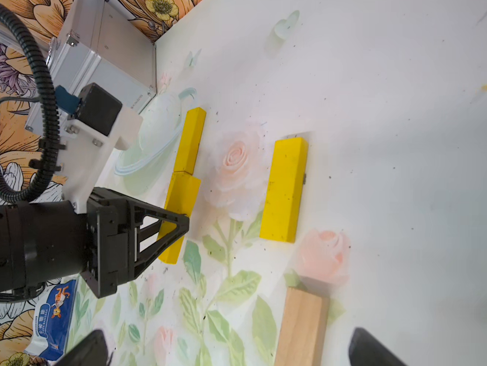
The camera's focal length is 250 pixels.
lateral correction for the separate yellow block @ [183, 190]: Left.
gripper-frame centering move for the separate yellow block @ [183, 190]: 5 cm left; 4 cm down.
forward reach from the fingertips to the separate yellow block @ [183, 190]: 20 cm.
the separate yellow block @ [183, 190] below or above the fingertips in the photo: Above.
